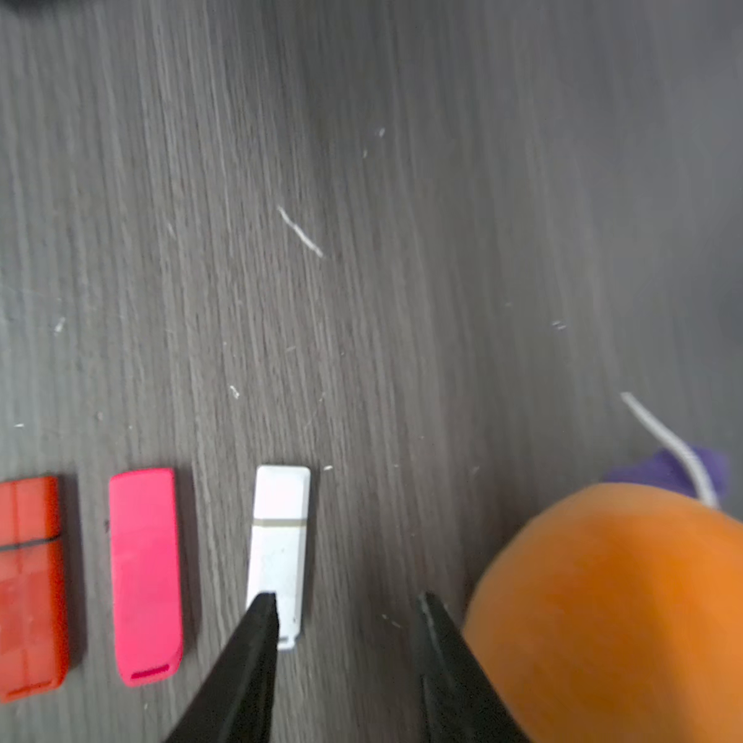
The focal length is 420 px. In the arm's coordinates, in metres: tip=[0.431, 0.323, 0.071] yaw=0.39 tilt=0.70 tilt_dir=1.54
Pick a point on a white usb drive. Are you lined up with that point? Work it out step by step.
White usb drive: pixel (282, 483)
Where the gripper would land if lowered straight down: (310, 560)
Error right in the picture ≈ -0.010 m
Error up in the picture ≈ 0.023 m
Picture right, in the arm's axes = (cos(yaw), sin(yaw)) = (cos(0.39), sin(0.39)) = (0.925, 0.380)
Picture up, in the arm's axes = (-sin(yaw), cos(yaw)) = (-0.380, 0.925)
Move = error right × picture right + error up × picture up = -0.010 × (0.925, 0.380) + 0.023 × (-0.380, 0.925) = (-0.018, 0.017) m
Goal = tip + move = (0.431, 0.323) + (-0.018, 0.017) = (0.413, 0.340) m
Length of the move = √((-0.018)² + 0.017²) = 0.025 m
Lined up (within 0.02 m)? 0.025 ≥ 0.02, so no
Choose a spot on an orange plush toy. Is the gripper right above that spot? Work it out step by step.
Orange plush toy: pixel (649, 628)
Where the gripper would land if lowered straight down: (310, 560)
Error right in the picture ≈ 0.060 m
Error up in the picture ≈ -0.002 m
Picture right, in the arm's axes = (cos(yaw), sin(yaw)) = (cos(0.39), sin(0.39)) = (0.925, 0.380)
Picture up, in the arm's axes = (-sin(yaw), cos(yaw)) = (-0.380, 0.925)
Move = error right × picture right + error up × picture up = 0.060 × (0.925, 0.380) + (-0.002) × (-0.380, 0.925) = (0.056, 0.021) m
Goal = tip + move = (0.431, 0.323) + (0.056, 0.021) = (0.487, 0.344) m
Length of the move = √(0.056² + 0.021²) = 0.060 m
Lined up (within 0.02 m)? 0.060 ≥ 0.02, so no
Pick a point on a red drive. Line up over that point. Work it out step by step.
Red drive: pixel (22, 512)
Where the gripper would land if lowered straight down: (310, 560)
Error right in the picture ≈ -0.083 m
Error up in the picture ≈ 0.017 m
Picture right, in the arm's axes = (cos(yaw), sin(yaw)) = (cos(0.39), sin(0.39)) = (0.925, 0.380)
Picture up, in the arm's axes = (-sin(yaw), cos(yaw)) = (-0.380, 0.925)
Move = error right × picture right + error up × picture up = -0.083 × (0.925, 0.380) + 0.017 × (-0.380, 0.925) = (-0.083, -0.016) m
Goal = tip + move = (0.431, 0.323) + (-0.083, -0.016) = (0.348, 0.307) m
Length of the move = √((-0.083)² + (-0.016)²) = 0.085 m
Lined up already (within 0.02 m)? 0.085 ≥ 0.02, so no
